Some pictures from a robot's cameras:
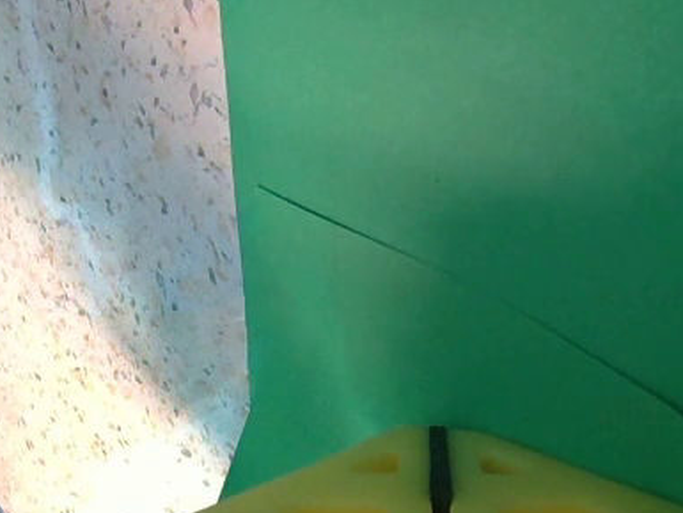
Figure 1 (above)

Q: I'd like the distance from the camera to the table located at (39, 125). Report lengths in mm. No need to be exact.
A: 168mm
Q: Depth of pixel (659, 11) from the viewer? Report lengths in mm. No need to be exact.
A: 56mm
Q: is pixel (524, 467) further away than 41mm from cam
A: yes
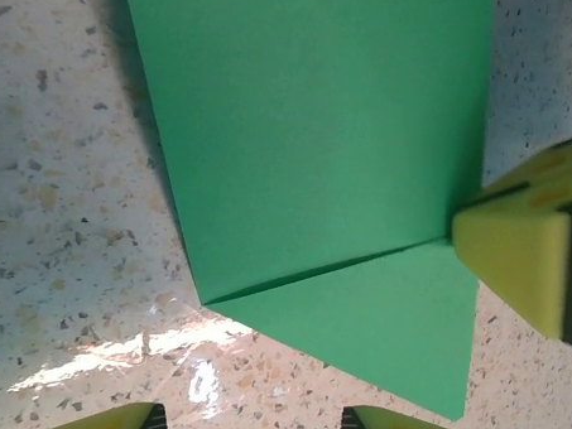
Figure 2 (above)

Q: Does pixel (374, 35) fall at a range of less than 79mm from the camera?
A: no
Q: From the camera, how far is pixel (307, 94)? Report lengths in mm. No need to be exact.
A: 123mm
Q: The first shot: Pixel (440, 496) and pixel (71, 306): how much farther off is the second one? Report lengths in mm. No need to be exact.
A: 119mm
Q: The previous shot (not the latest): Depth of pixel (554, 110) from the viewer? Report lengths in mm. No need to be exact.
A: 67mm
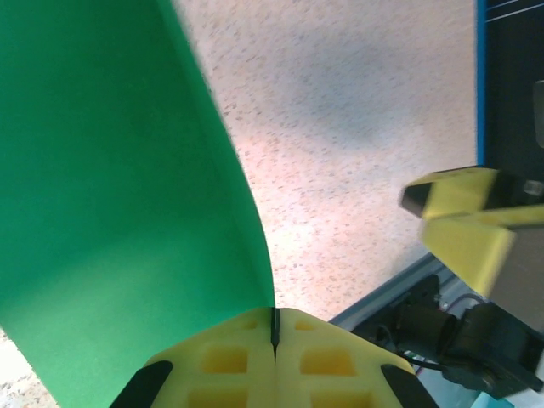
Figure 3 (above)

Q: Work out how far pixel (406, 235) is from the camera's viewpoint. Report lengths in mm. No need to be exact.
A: 450mm
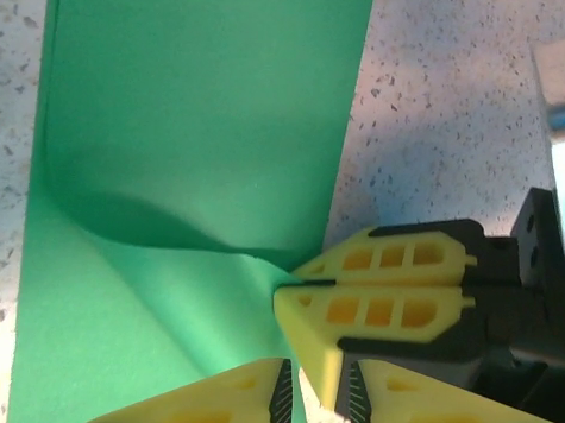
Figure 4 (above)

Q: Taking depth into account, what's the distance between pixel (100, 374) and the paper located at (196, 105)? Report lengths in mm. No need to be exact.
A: 83mm
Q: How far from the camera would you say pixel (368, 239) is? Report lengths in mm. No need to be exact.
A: 161mm
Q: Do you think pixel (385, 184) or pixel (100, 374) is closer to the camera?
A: pixel (100, 374)
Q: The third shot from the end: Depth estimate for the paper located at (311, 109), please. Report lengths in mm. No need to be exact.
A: 125mm
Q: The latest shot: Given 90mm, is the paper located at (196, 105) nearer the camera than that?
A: no
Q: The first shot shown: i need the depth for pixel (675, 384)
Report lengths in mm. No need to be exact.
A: 66mm
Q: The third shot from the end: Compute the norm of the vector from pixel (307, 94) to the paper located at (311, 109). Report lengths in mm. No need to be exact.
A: 4mm
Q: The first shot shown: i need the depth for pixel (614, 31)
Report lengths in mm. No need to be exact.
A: 59mm
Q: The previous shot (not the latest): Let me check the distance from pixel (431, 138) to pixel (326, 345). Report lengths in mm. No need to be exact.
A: 469mm
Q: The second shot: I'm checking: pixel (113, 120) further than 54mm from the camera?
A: yes
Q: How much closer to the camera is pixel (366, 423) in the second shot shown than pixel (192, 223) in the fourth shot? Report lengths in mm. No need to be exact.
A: 64mm
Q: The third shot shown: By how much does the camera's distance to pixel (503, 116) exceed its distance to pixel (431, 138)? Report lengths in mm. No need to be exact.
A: 107mm
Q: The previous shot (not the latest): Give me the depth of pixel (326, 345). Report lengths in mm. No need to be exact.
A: 70mm
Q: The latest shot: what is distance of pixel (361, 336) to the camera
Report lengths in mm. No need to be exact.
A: 129mm
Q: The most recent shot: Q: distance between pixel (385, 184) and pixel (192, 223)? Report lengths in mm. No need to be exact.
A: 84mm
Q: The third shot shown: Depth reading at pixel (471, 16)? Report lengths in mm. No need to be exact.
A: 512mm
